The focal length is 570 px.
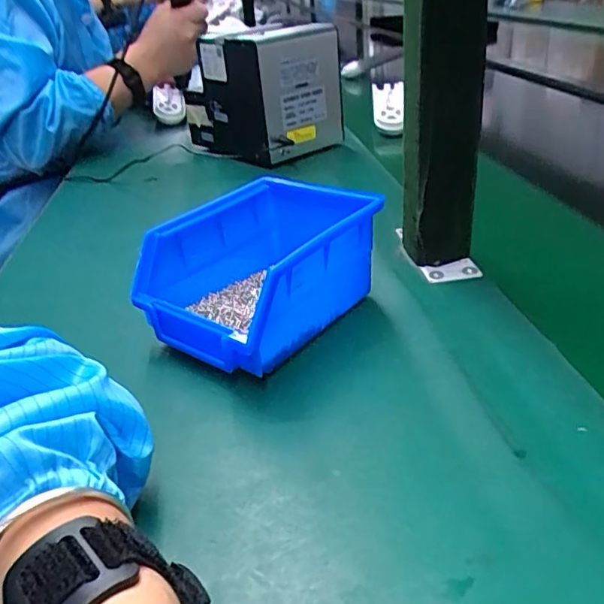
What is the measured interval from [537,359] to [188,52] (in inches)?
27.18

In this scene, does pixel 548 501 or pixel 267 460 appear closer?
pixel 548 501

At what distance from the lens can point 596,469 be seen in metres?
0.265

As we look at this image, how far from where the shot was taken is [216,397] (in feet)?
1.113

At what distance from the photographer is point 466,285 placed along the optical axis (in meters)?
0.422

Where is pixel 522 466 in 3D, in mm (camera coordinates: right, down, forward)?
(104, 78, 271)

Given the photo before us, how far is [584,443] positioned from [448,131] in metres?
0.266

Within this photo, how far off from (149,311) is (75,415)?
137 mm

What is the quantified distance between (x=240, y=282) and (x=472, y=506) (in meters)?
0.231

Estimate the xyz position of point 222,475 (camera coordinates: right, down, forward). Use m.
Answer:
(-0.039, 0.085, 0.282)

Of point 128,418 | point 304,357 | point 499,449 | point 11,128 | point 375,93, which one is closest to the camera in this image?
point 128,418

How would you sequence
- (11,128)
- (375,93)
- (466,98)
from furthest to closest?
1. (375,93)
2. (11,128)
3. (466,98)

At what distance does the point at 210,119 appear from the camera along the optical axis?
730mm

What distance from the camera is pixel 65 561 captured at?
17.8 cm

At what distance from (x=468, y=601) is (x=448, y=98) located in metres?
0.333

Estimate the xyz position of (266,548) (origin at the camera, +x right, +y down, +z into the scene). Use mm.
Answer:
(-15, 105, 245)

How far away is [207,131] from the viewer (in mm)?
746

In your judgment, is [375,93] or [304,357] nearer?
[304,357]

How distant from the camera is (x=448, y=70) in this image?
1.280ft

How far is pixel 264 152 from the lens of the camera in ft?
2.240

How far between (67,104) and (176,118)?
0.199 m

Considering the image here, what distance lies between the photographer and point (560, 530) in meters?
0.239
